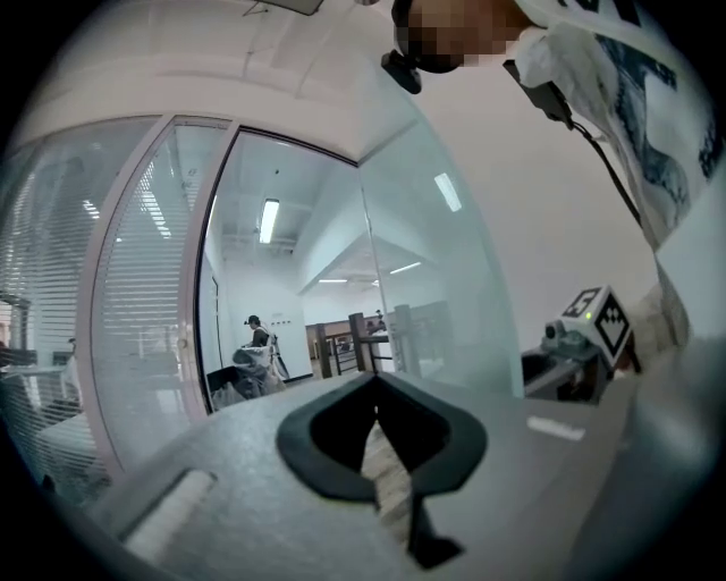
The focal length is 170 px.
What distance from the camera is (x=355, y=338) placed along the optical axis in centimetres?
203.1

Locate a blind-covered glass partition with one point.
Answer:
(69, 306)

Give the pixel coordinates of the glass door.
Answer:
(438, 283)

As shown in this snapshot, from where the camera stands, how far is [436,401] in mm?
65

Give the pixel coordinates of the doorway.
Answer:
[272, 317]

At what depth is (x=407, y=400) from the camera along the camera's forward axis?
0.072 m
